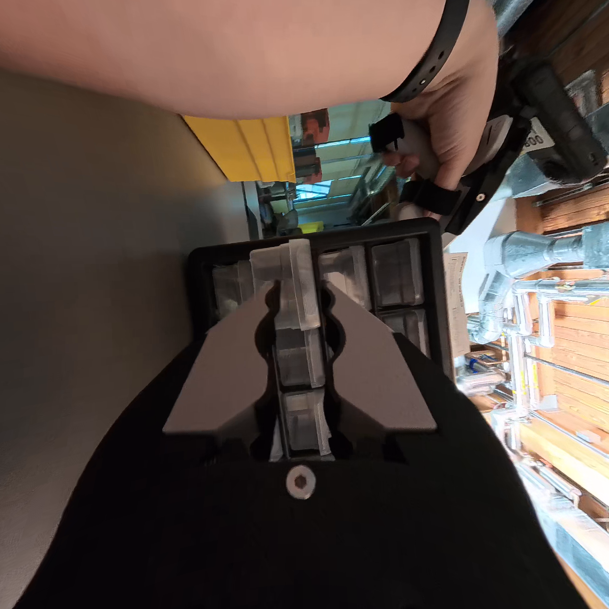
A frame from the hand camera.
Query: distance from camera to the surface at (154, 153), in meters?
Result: The depth is 0.190 m.
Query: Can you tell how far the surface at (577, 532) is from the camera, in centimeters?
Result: Looks like 202.9 cm.
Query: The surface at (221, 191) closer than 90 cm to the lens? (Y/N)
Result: Y.
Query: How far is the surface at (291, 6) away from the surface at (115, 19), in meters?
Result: About 0.059 m apart.
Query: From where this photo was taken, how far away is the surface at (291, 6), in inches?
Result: Maybe 3.6 in.
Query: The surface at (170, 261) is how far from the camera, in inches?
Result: I'd say 7.7 in.
